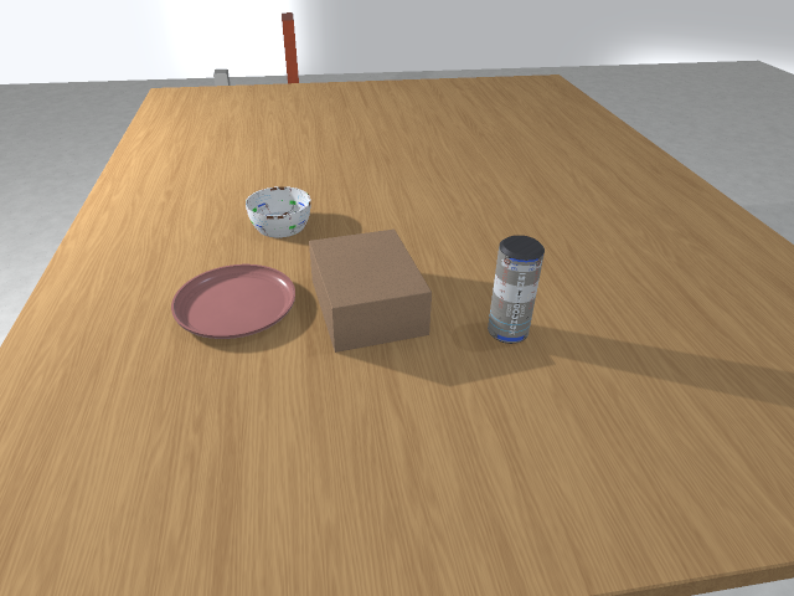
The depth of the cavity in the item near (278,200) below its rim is 42 millimeters.
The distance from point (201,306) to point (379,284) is 255 millimeters.
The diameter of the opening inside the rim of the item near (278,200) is 103 millimeters.
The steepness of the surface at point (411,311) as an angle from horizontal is 90 degrees.
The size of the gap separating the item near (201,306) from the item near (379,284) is 29 millimeters.
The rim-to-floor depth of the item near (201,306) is 13 millimeters.
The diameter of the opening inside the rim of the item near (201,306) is 158 millimeters.
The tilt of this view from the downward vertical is 54 degrees.
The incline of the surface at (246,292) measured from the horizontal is 0 degrees.
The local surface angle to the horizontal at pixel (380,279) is 0 degrees.
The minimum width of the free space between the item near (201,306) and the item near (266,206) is 97 millimeters.
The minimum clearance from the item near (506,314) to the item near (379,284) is 77 millimeters.
